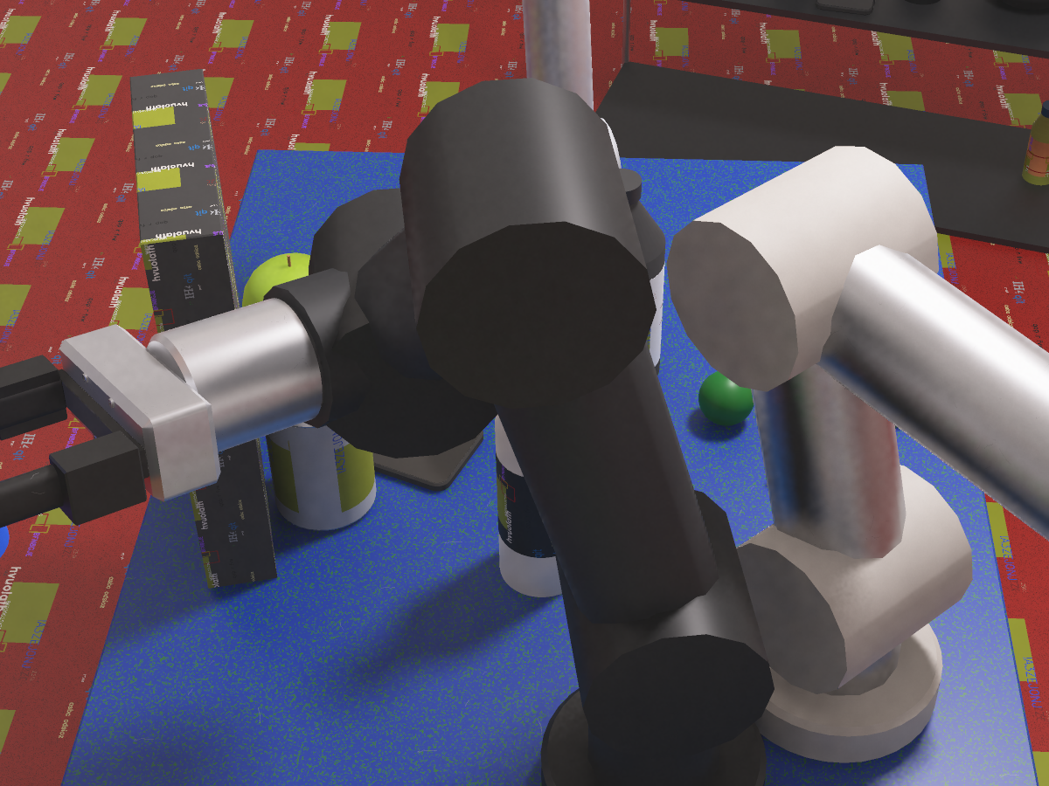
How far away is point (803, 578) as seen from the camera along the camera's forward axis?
103.9cm

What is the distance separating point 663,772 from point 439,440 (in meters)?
0.24

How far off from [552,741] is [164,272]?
0.37 m

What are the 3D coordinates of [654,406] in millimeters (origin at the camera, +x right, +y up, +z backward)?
(64, -7, -871)

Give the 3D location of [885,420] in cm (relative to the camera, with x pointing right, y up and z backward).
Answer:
(20.9, -1.6, -102.5)

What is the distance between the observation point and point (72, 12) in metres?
3.07

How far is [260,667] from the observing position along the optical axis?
1188 millimetres

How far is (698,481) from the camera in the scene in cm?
131.4

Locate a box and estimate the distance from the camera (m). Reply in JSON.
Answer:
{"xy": [196, 295], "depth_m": 1.073}

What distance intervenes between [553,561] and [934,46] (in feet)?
6.50

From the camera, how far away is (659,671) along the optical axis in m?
0.95

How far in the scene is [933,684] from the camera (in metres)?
1.13

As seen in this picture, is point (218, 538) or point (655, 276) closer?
point (218, 538)

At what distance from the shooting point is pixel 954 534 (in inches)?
42.50

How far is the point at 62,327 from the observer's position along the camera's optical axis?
95.52 inches

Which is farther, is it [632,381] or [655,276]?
[655,276]

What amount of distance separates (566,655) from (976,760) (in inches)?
10.75

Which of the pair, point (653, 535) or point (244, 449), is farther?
point (244, 449)
